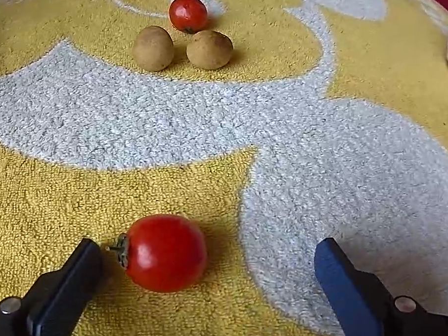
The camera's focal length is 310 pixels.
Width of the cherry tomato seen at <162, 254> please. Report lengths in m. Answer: 0.03
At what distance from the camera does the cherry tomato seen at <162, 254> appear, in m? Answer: 0.09
